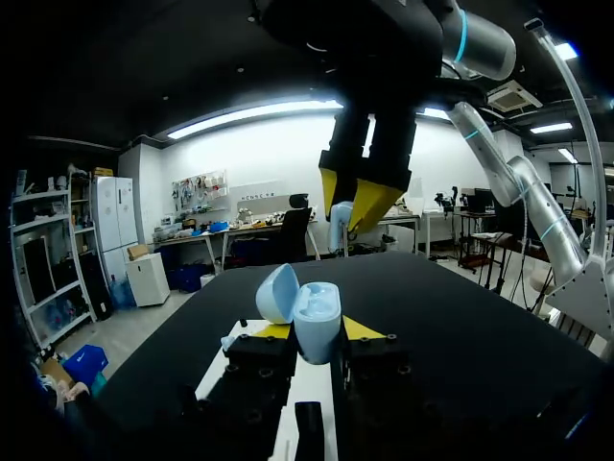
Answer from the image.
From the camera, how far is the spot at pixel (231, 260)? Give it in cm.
It's about 256.7 cm away.
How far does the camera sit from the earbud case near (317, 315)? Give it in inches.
3.5 in.
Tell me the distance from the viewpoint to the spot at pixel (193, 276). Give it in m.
Its depth is about 2.339 m.
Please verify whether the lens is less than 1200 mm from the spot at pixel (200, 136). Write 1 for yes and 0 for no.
0
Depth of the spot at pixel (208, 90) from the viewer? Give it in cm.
Depth: 196.5 cm.
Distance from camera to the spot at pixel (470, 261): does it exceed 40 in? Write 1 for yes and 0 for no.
1
